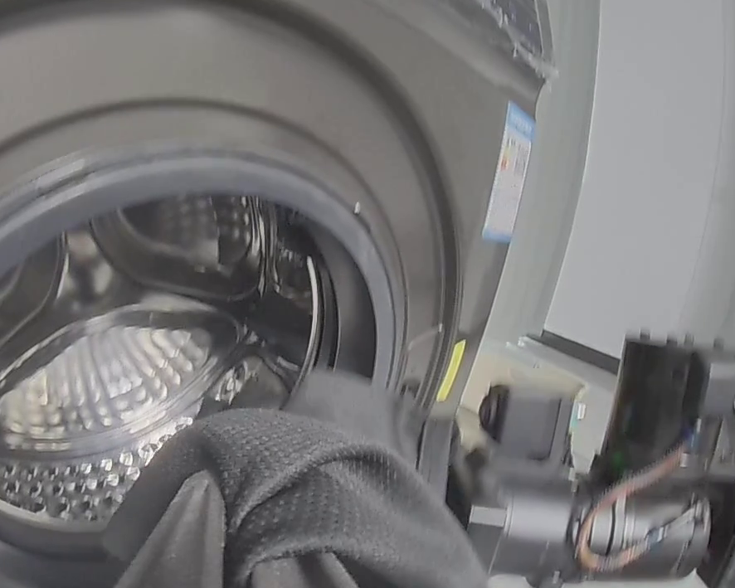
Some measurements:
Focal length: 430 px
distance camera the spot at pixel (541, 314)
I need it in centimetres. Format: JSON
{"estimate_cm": 249.3}
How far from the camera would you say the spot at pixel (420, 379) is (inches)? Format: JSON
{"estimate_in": 15.2}
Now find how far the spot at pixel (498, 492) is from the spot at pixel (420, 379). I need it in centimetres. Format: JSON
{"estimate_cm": 19.9}
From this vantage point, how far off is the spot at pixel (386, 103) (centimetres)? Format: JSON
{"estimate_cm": 24.8}
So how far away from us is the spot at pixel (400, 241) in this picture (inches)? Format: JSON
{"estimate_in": 12.1}
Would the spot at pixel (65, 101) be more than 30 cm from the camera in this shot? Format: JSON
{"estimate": false}
